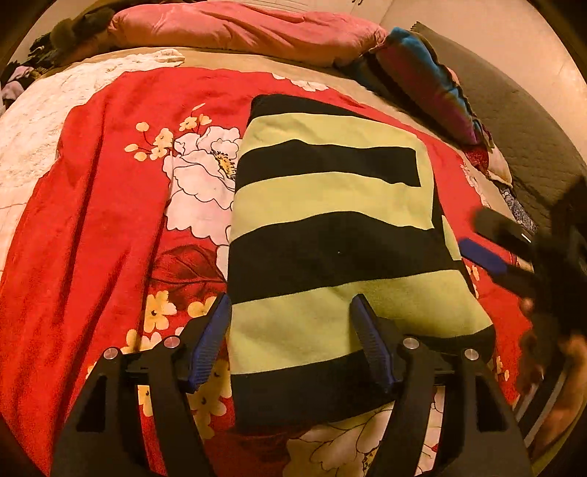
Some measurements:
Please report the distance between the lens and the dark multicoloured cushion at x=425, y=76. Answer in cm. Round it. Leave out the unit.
44
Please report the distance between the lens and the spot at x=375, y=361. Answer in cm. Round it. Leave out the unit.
7
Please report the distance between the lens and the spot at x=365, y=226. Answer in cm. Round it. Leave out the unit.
13
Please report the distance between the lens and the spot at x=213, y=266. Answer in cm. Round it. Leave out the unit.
15
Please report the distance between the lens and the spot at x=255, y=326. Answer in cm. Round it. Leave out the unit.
11
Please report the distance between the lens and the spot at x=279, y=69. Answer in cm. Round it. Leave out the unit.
43
